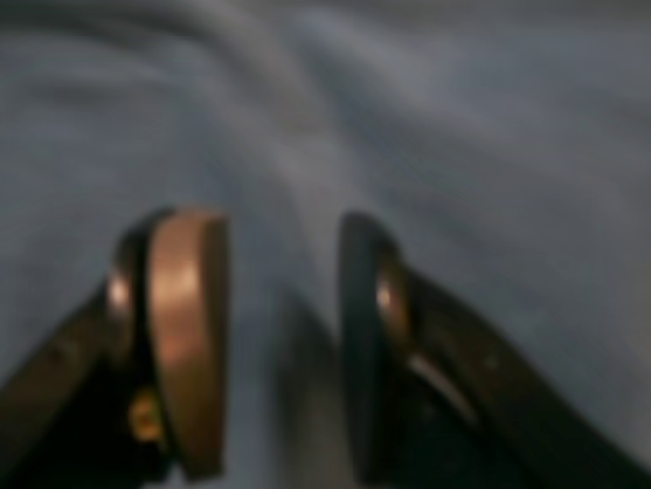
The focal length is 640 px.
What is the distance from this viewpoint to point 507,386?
0.07m

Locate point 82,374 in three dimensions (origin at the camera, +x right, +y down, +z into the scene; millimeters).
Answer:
(-29, 16, 74)

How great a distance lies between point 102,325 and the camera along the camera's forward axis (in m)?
0.08

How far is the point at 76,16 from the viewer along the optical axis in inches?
6.09

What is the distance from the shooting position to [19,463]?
0.196 ft

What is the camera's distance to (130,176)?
14.8cm

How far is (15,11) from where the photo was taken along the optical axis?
0.15 m

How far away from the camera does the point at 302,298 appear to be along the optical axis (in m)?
0.14

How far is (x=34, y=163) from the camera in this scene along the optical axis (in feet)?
0.49

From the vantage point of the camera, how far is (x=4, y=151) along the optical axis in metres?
0.15

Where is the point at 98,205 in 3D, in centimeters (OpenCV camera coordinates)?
(-5.3, -0.9, 14.8)

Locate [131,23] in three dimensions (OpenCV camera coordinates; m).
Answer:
(-0.046, -0.052, 0.154)
